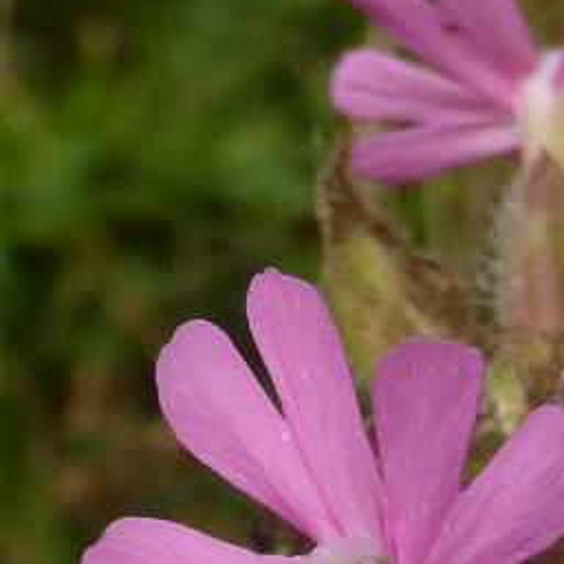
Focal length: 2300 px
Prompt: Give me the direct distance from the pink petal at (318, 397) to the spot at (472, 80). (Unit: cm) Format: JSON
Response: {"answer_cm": 3.0}

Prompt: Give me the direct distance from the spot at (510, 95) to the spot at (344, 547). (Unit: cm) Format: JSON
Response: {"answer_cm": 3.2}

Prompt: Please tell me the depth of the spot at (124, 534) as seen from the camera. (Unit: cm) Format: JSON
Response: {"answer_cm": 8.1}

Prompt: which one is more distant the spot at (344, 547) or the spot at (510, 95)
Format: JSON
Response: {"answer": "spot at (510, 95)"}

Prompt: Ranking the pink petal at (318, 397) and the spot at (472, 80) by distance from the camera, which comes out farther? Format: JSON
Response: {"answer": "spot at (472, 80)"}

